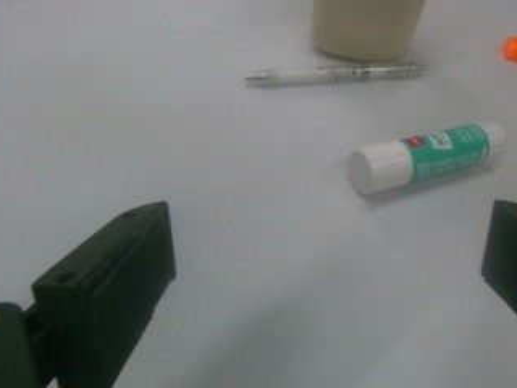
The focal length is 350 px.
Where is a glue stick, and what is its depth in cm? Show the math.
Location: (395, 164)
Endpoints: (422, 136), (432, 177)
Apparent size = sqrt((432 - 422)^2 + (177 - 136)^2) = 42 px
True size: about 2.3 cm
Distance from the camera = focal length * true size / apparent size = 350 * 2.3 / 42 = 19.2 cm
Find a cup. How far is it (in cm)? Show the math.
Location: (364, 28)
Endpoints: (314, 31), (414, 31)
Apparent size = 414 - 314 = 100 px
True size: about 7.8 cm
Distance from the camera = focal length * true size / apparent size = 350 * 7.8 / 100 = 27.3 cm
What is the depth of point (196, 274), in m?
0.157
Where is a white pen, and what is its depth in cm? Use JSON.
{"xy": [343, 73], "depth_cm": 26.5}
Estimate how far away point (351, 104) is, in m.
0.254
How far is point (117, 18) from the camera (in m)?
0.303
